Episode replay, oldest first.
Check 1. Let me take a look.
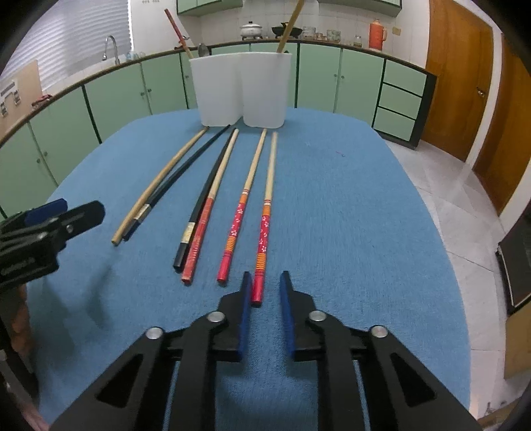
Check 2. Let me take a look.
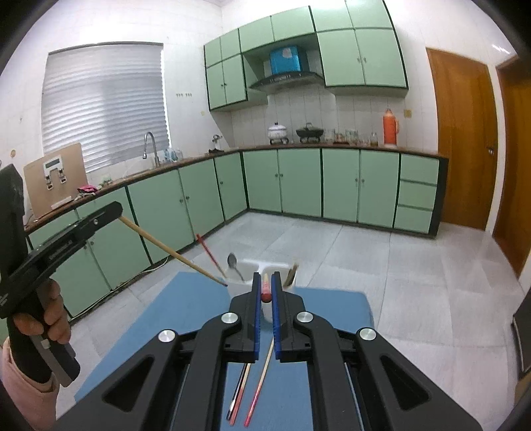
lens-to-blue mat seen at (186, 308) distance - 49.5 centimeters
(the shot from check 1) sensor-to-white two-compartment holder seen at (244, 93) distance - 25.4 centimeters
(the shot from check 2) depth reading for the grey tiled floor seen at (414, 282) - 108.0 centimeters
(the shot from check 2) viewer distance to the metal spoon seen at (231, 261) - 44.9 centimeters
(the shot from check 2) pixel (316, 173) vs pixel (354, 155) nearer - pixel (354, 155)
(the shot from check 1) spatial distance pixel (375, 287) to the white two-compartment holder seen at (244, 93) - 29.4 centimeters
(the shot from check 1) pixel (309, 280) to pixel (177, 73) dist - 200.5 centimeters
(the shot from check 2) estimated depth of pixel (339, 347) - 5.5 centimeters
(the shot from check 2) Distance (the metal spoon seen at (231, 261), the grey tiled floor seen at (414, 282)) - 130.1 centimeters
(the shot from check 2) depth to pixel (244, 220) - 233.3 centimeters
